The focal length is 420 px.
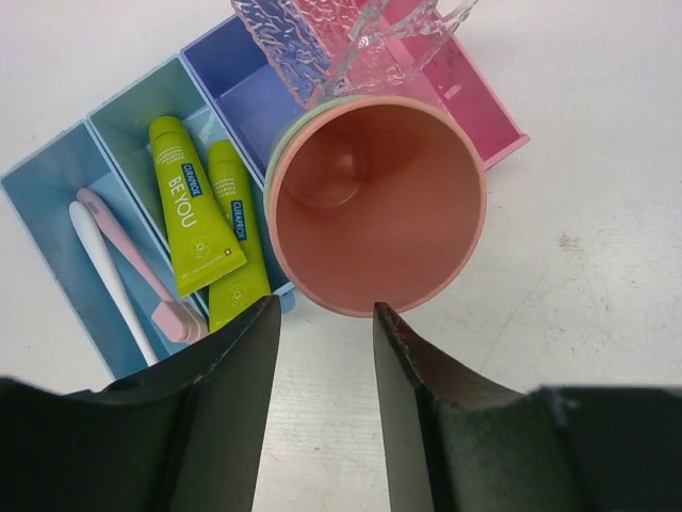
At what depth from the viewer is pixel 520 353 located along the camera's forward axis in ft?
1.046

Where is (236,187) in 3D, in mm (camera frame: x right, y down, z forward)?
(-69, -50, 283)

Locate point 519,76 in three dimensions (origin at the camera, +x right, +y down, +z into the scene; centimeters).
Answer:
(14.1, -14.3, 32.3)

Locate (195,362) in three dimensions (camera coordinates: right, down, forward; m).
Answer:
(-0.030, 0.021, 0.088)

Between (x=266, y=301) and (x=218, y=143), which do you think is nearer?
(x=266, y=301)

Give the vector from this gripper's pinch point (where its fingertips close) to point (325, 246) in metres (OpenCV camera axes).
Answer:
(-0.002, -0.024, 0.076)

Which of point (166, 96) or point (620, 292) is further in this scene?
point (620, 292)

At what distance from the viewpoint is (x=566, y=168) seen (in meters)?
0.319

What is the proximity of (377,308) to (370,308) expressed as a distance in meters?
0.044

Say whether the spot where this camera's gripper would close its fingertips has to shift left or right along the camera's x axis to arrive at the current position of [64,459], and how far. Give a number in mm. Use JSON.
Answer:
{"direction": "left", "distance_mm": 22}

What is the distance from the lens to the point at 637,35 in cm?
31.8

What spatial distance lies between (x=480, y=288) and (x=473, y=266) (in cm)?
1.8

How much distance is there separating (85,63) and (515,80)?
0.350m

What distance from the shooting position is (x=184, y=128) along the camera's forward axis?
12.29 inches

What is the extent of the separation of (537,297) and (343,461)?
196 millimetres

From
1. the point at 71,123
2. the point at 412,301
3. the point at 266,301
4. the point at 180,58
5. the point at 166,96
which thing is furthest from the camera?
the point at 71,123

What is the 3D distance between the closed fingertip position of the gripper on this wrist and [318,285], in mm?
29

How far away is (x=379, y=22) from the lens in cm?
20.5

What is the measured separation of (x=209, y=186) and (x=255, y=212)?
34 mm

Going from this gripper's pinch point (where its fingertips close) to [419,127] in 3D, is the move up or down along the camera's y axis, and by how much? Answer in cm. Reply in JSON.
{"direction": "up", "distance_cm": 7.0}

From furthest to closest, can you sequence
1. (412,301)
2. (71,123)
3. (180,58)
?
(71,123) → (180,58) → (412,301)

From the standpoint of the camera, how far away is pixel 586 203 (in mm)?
318

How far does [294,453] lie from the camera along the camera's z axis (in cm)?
32.8

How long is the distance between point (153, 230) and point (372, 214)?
0.139 meters

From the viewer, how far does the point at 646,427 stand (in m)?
0.031

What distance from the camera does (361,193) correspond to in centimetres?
25.6

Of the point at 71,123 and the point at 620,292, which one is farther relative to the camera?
the point at 71,123
